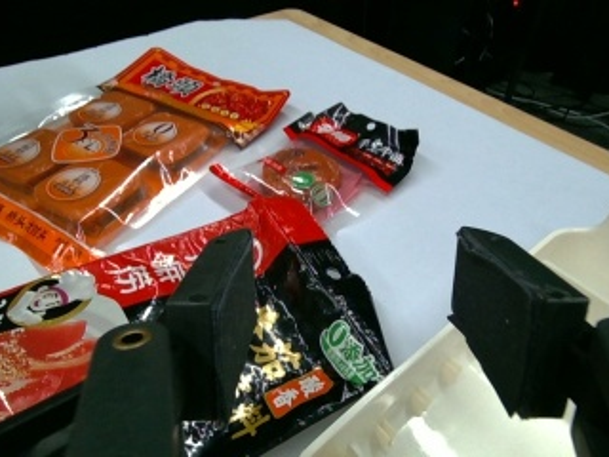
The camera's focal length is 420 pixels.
Depth of the large packet near column 39, row 334 from the viewer, in metres?
0.201 m
Report the depth value at the point at column 343, row 368. Give it in metres.
0.202 m
the camera and the point at column 288, row 389 more than 0.1 m apart?
Yes
Where along the depth axis is the point at column 193, row 366, counting from the camera, in metres?
0.071 m
whats closer to the camera the point at column 282, row 322 or the point at column 375, row 138
The point at column 282, row 322
Give me the depth of the point at column 579, row 162. Give it in metres.
0.363 m
What's the distance to the point at column 375, row 360 from the camera position, in metres?
0.199 m
what's the real distance the large packet near column 39, row 334 to the point at column 375, row 360
Give it in metres.
0.162 m
